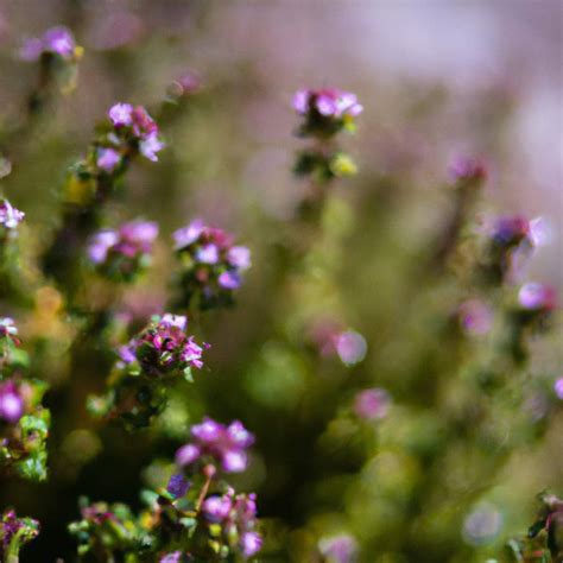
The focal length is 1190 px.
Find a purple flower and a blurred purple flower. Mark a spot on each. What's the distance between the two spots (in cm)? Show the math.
Purple flower: pixel (164, 347), depth ≈ 19.3 cm
Blurred purple flower: pixel (217, 444), depth ≈ 19.0 cm
Difference across the image ≈ 1.8 cm
Depth difference = 19.3 - 19.0 = 0.3 cm
Distance = sqrt(difference across the image^2 + depth difference^2) = sqrt(1.8^2 + 0.3^2) = 1.8 cm
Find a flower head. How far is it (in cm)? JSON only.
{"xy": [209, 263], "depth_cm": 22.0}
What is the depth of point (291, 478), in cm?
28.6
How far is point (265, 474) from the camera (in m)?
0.282
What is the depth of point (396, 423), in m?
0.293
